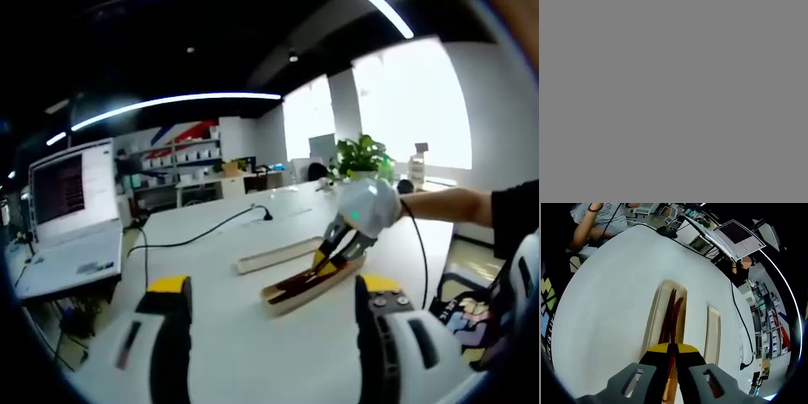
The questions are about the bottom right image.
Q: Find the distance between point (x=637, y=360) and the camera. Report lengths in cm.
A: 9.9
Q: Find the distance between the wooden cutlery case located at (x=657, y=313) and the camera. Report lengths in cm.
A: 14.6
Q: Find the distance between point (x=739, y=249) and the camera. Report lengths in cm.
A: 30.7
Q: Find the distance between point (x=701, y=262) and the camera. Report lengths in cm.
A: 34.2
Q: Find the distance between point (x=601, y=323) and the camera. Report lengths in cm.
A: 9.2
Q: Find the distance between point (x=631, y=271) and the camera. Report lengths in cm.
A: 15.0
